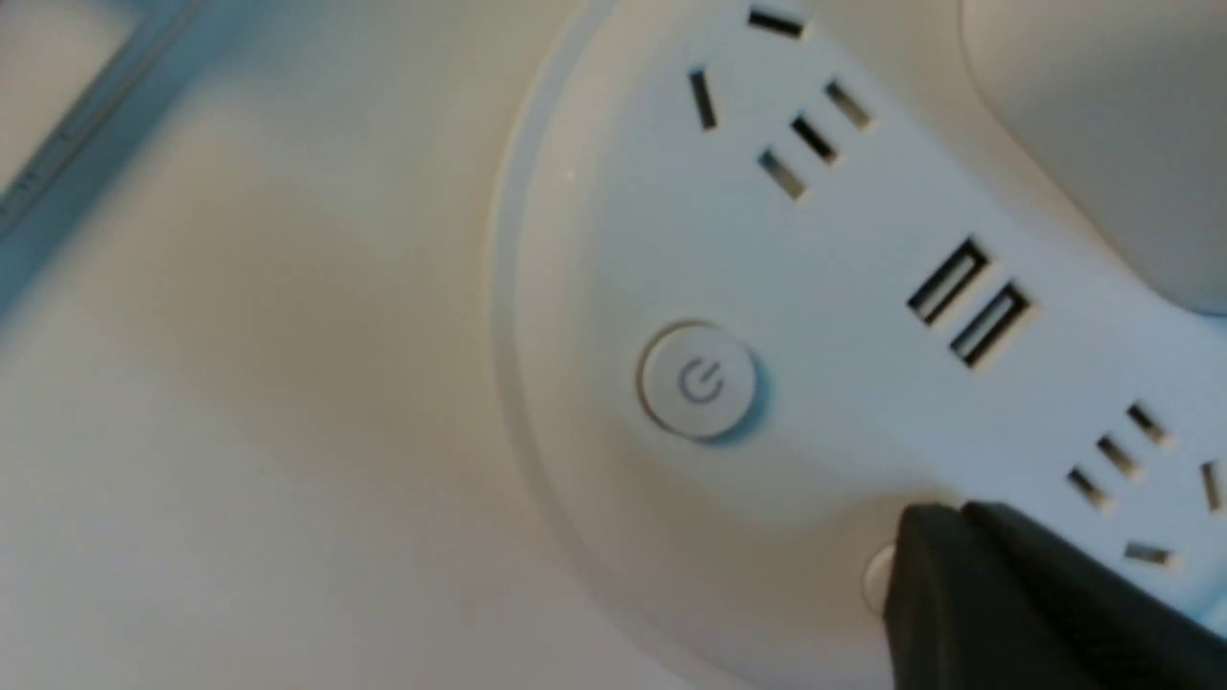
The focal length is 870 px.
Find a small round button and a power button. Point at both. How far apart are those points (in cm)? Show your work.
Small round button: at (874, 580), depth ≈ 11.7 cm
Power button: at (698, 381), depth ≈ 11.0 cm
Offset in the image plane ≈ 3.6 cm
Depth offset = 11.7 - 11.0 = 0.7 cm
Straight-line distance = √(offset in the image plane² + depth offset²) = √(3.6² + 0.7²) = 3.7 cm
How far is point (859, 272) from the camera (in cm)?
11.2
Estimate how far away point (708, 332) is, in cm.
10.9
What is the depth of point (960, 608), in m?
0.090
